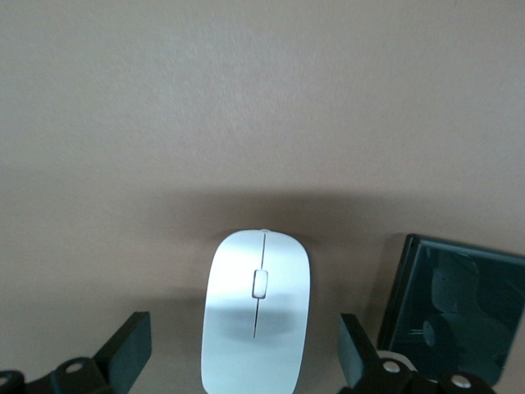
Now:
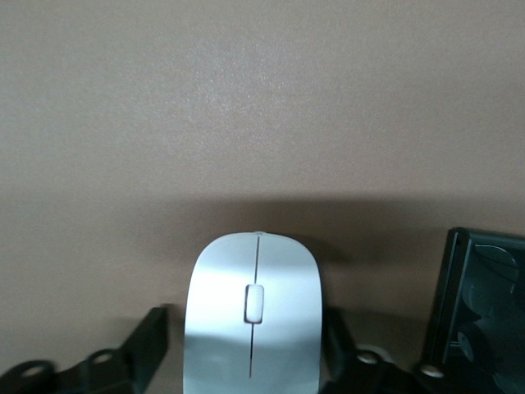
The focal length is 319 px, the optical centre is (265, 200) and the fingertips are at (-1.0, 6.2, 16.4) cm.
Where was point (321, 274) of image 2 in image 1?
[311, 267]
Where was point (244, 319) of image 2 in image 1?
[252, 295]
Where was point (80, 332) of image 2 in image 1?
[99, 302]
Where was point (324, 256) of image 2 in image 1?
[313, 251]
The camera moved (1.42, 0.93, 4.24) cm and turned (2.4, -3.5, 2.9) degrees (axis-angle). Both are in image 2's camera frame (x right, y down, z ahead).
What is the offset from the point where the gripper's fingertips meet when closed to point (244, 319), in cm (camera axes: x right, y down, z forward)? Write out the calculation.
Same point in image 1: (252, 295)
Lens distortion: small
Without the rotation = (252, 295) rotated by (-2.4, 3.5, -2.9) degrees = (277, 310)
Disparity in x = 277 - 244 = 33 px
Pixels from centre = 277 - 265 = 12 px
Depth = (focal length * move right - pixels from centre * move ahead) / disparity = (319 * 1.42 - 12 * 4.24) / 33 = (452.98 - 50.88) / 33 = 402.1 / 33 = 12.2 cm
Right of the camera = (x - centre x) * depth / focal length = (244 - 265) * 12.2 / 319 = -0.8 cm
Down from the camera = (y - centre y) * depth / focal length = (319 - 200) * 12.2 / 319 = 4.6 cm
Offset = (right, down, depth) - fingertips = (-0.8, 4.6, 12.2) - (-1.0, 6.2, 16.4) = (0.2, -1.6, -4.2) cm
If I closed now, would that point be between the fingertips? no
